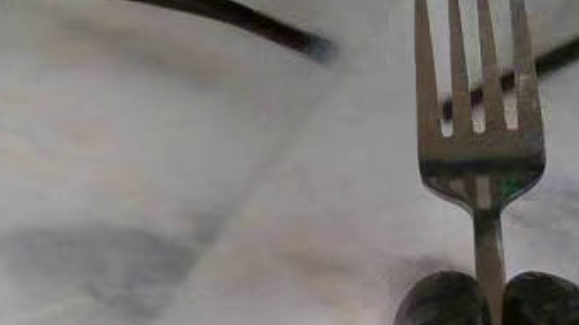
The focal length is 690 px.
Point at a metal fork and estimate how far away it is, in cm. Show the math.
Location: (477, 169)
Endpoints: (420, 161), (544, 154)
Size in the image = √((544 - 420)² + (161 - 154)²) = 124 px
Real size ≈ 2.2 cm
Distance from the camera = focal length × real size / size in the image = 690 × 2.2 / 124 = 12.2 cm
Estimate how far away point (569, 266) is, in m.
0.660
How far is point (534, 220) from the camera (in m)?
0.663
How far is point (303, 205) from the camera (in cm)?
64.9
